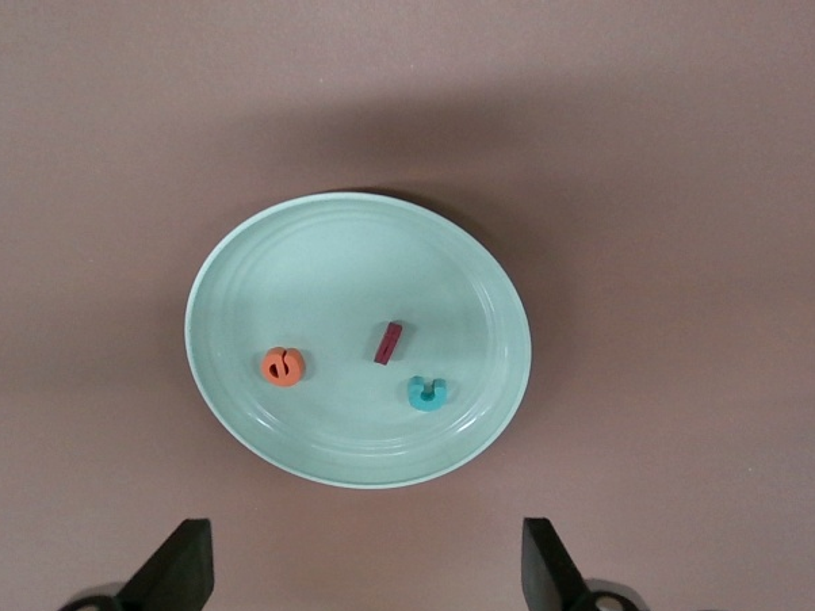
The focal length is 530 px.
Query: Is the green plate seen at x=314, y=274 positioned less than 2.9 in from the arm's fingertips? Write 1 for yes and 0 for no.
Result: 0
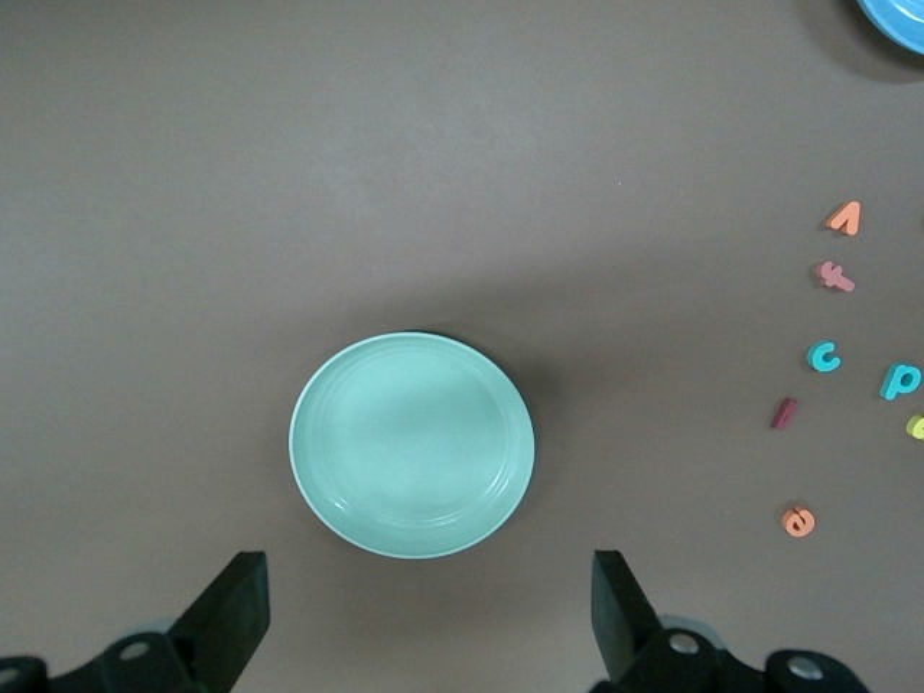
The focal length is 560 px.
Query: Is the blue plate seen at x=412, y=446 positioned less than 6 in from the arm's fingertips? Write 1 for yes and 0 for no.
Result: 0
